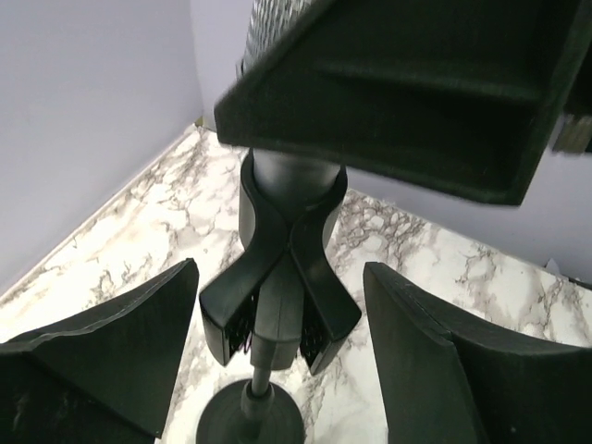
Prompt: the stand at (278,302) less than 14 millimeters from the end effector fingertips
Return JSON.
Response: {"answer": false}

